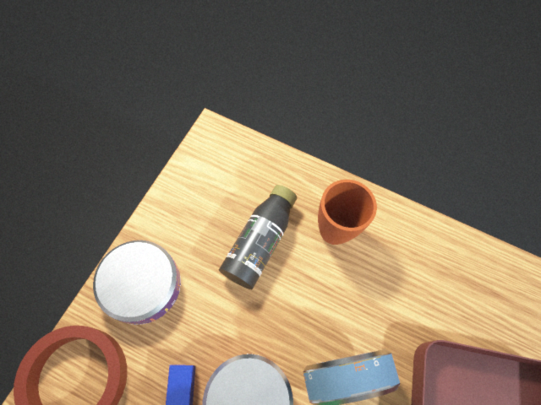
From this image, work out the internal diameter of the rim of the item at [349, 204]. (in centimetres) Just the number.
4.9
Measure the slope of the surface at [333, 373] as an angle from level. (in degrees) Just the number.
30
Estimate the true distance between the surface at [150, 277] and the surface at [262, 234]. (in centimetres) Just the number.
12.4
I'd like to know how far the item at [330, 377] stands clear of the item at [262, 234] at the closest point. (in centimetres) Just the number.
9.3
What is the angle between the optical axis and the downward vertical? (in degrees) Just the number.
23
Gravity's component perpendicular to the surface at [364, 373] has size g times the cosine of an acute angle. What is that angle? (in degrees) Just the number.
5
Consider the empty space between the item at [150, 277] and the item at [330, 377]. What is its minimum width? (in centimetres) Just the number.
15.0
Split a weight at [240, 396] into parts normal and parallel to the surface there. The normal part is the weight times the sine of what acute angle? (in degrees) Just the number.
90
